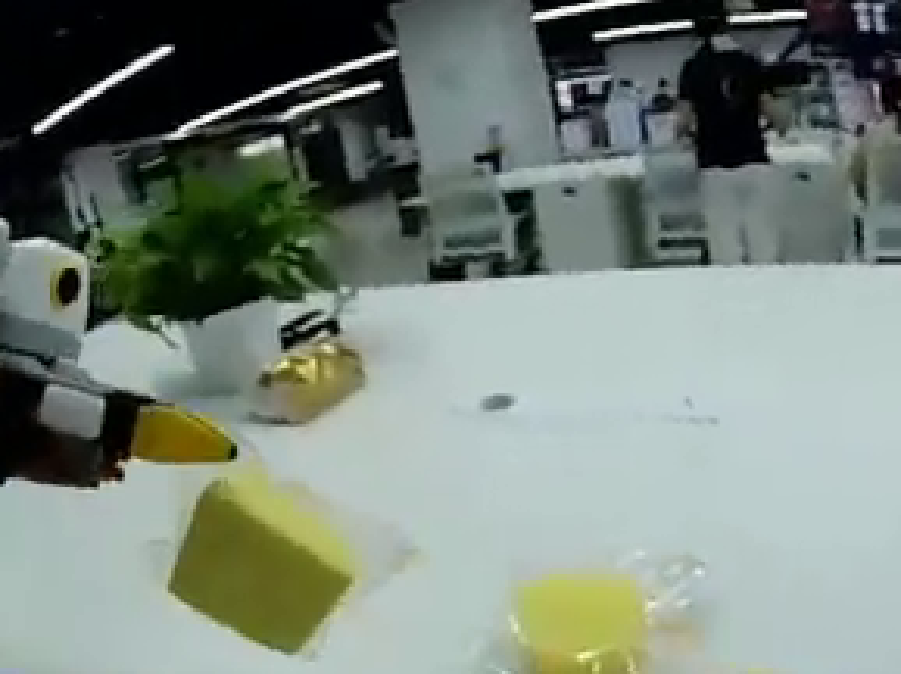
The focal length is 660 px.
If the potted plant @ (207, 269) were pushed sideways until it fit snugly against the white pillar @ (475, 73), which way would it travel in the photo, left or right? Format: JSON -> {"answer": "right"}
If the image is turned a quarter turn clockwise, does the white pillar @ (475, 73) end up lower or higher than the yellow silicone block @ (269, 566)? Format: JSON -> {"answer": "lower"}
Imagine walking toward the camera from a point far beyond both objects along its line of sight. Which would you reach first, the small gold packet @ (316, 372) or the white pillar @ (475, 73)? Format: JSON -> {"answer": "the white pillar"}
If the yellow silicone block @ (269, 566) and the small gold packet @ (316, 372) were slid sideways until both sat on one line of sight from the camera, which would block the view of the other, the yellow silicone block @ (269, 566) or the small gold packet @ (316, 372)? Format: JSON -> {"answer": "the yellow silicone block"}
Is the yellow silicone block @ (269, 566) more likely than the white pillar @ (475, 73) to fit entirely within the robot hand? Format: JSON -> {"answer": "yes"}
